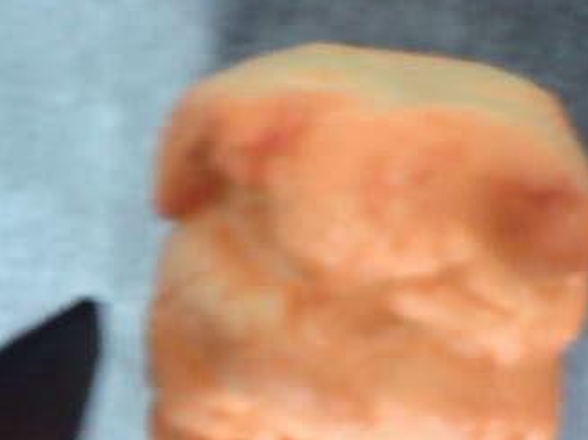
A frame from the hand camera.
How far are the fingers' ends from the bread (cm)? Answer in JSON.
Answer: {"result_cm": 3.9}
